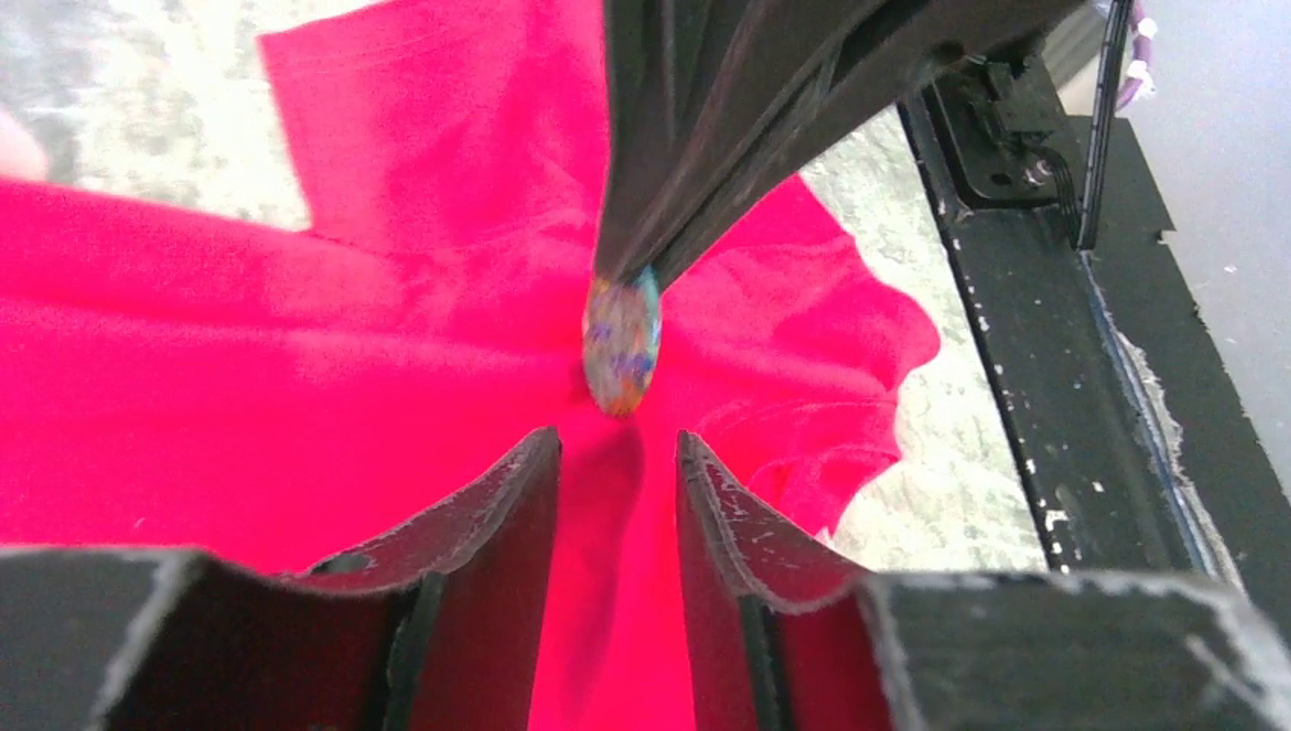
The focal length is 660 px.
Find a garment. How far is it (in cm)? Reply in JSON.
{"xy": [267, 381], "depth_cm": 20.0}
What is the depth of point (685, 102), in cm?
13.2
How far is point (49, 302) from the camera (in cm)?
19.1
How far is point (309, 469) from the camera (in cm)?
20.0
